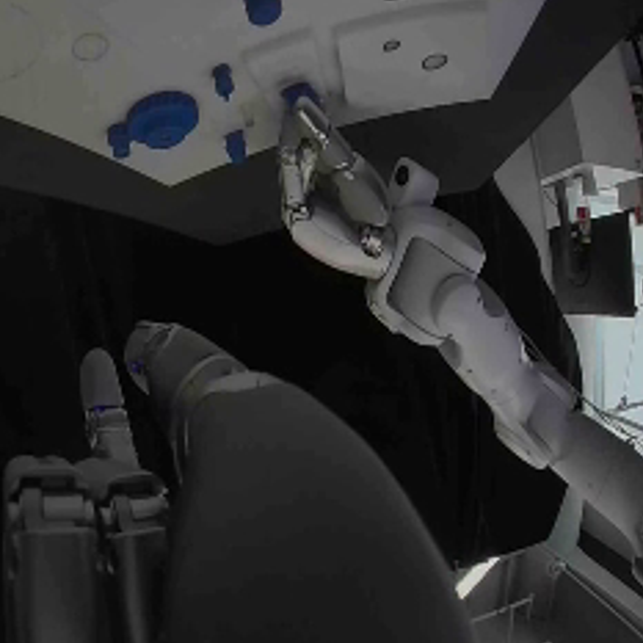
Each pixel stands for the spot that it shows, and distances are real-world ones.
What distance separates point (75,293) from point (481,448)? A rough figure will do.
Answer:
~1.44 m
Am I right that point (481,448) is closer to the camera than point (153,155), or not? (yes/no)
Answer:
no
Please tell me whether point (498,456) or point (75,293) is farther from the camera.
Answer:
point (498,456)
